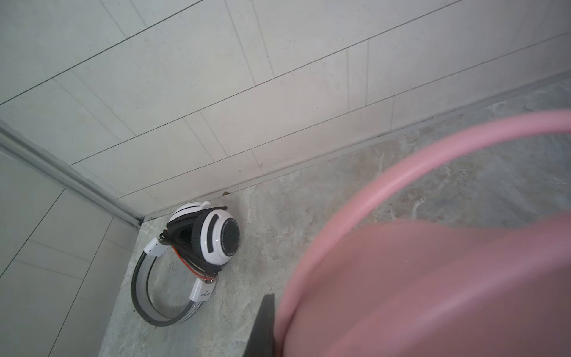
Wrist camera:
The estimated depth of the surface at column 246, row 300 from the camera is 35 centimeters.
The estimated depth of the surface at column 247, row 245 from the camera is 41 centimeters.
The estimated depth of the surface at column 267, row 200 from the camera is 47 centimeters.
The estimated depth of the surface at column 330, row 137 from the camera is 49 centimeters.
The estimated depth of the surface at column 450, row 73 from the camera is 41 centimeters.
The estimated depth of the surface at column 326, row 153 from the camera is 51 centimeters.
